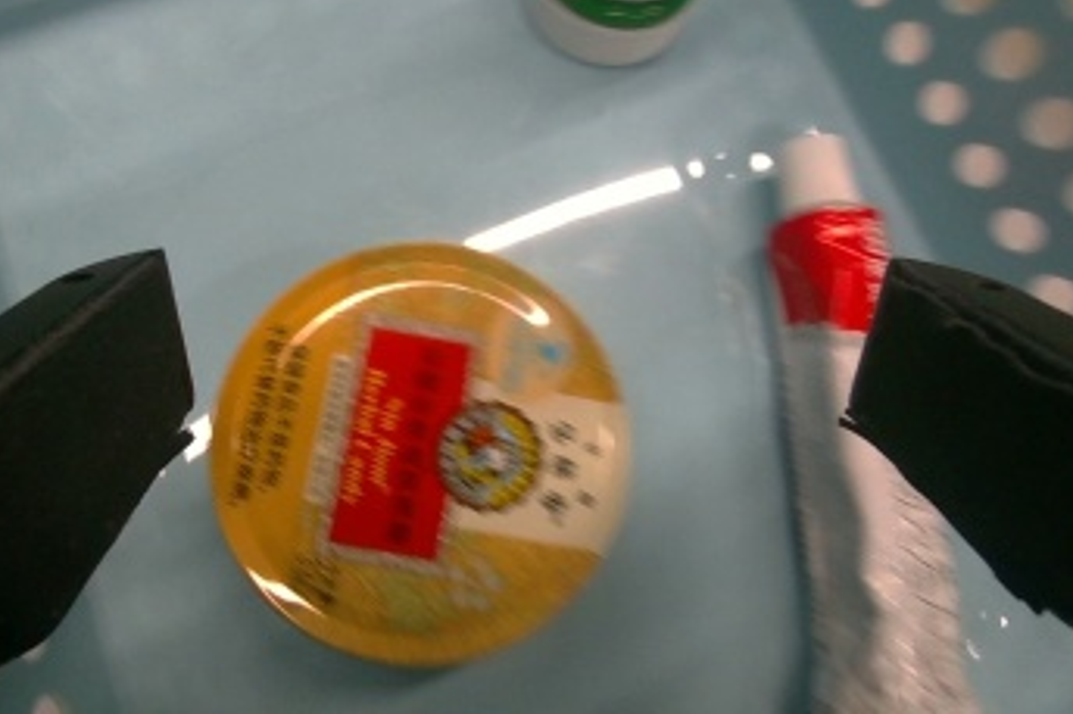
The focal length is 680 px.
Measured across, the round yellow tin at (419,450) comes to 6.6 cm.
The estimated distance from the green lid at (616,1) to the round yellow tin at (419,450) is 10.0 cm.
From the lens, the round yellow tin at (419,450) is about 10.8 cm away.
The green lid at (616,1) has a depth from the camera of 13.9 cm.
